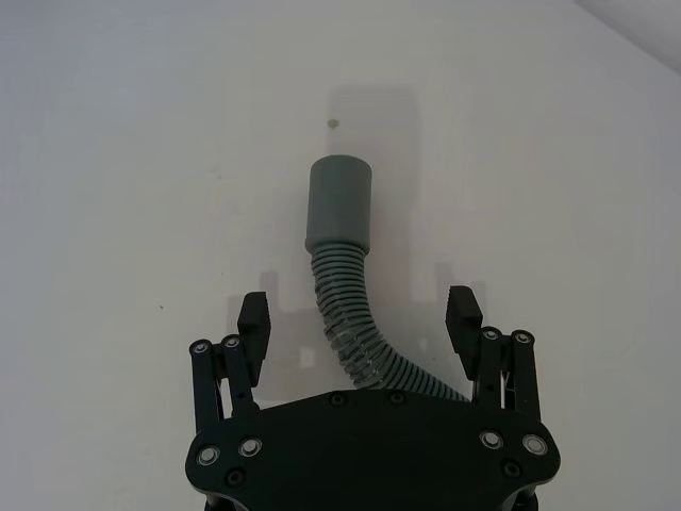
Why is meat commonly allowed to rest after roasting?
Resting allows the meat to retain more of its juices when it is carved.
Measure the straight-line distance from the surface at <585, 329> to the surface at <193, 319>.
18.2 centimeters.
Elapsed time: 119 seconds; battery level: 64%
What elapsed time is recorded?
The recorded elapsed time is 119 seconds.
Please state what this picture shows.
The picture shows a grey ribbed hose with a smooth cylindrical end lying on a pale surface, with a black two-fingered gripper at the bottom edge.
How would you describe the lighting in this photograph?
The lighting is rather dim and soft, with faint shadows on the pale surface.
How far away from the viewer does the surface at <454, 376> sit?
18.9 centimeters.
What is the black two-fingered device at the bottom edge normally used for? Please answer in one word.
Gripping
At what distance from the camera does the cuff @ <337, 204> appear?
17.4 centimeters.
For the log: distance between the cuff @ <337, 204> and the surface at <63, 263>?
13.7 centimeters.
